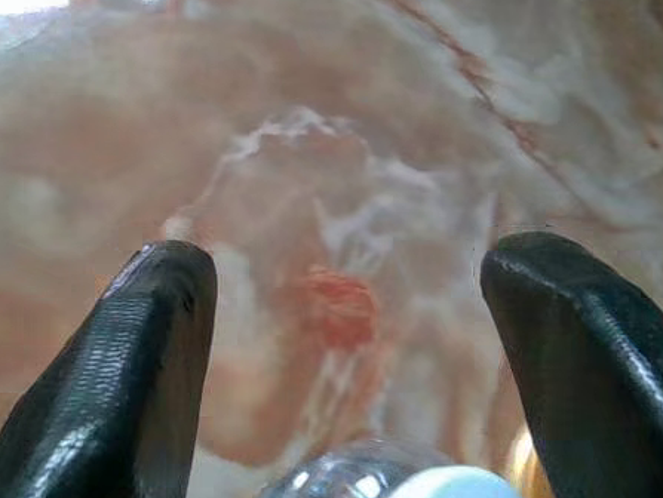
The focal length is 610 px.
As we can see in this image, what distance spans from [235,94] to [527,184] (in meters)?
0.171

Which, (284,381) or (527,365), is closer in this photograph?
(527,365)

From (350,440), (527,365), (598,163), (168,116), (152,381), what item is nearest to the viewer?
(152,381)

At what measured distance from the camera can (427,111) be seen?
349mm

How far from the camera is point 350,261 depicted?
0.292m

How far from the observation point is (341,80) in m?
0.340

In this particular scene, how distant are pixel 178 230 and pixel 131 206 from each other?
2.4 cm

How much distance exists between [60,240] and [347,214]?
0.436 feet

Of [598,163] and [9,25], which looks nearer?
[9,25]

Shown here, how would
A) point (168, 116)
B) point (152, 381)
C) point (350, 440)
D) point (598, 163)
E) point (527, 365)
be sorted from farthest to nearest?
point (598, 163) > point (168, 116) > point (350, 440) > point (527, 365) > point (152, 381)

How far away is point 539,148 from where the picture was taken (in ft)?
1.191

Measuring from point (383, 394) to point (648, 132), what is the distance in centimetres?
26.9

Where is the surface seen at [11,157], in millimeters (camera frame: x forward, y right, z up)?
(260, -141, 40)

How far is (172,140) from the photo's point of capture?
0.291 meters

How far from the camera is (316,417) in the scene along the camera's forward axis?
0.834 ft

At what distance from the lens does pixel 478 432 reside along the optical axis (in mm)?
274

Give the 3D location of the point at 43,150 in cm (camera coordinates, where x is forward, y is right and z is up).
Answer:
(26.7, -12.9, 4.4)

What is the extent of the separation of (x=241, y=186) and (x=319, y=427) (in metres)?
0.117

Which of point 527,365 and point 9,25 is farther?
point 9,25

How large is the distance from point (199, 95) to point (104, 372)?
26.5 centimetres

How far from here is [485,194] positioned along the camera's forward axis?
1.097ft

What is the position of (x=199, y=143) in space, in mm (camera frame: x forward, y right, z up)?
(294, -65, 52)

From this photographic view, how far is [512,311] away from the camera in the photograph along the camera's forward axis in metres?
0.097
